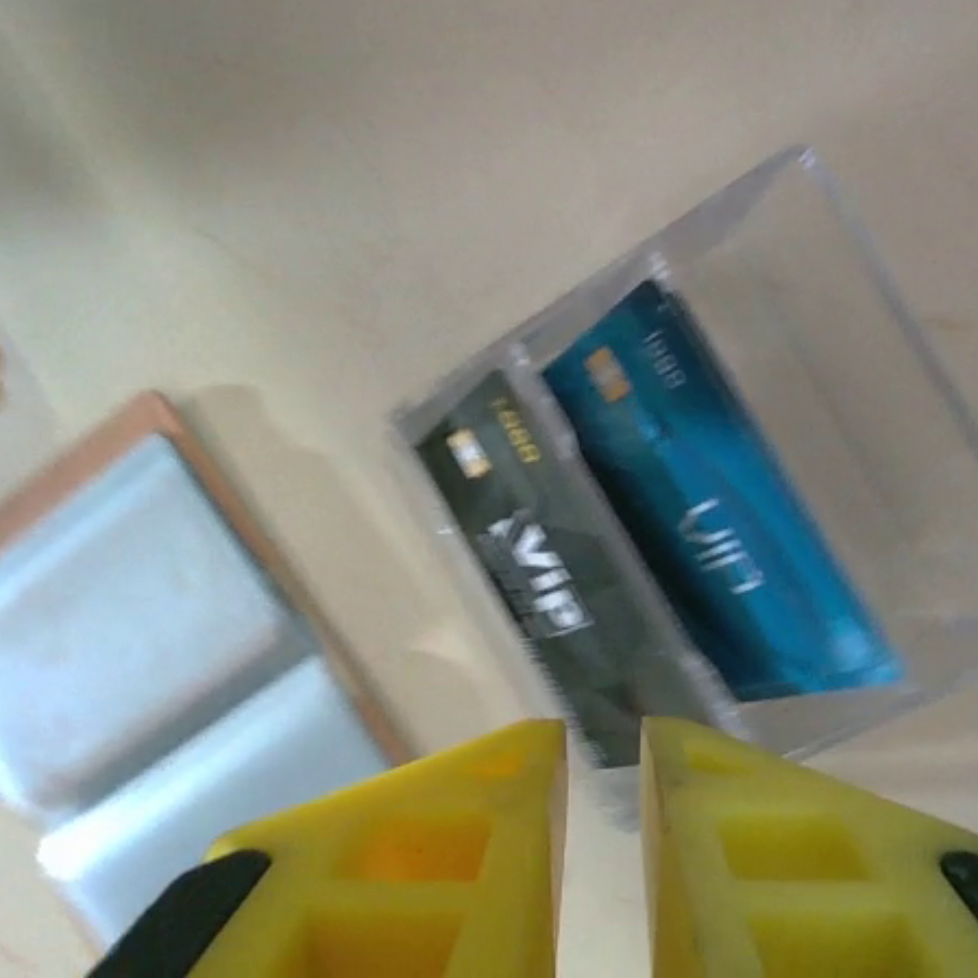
You're trying to reach the thin credit card at pixel [526, 519]. Move left or right? Left
From the wrist camera view, how far is the blue credit card at pixel [700, 493] from the fingertips? Round it. 3 in
How much does the wrist need to advance for the fingertips to be even with the thin credit card at pixel [526, 519]? Round it. 4 in
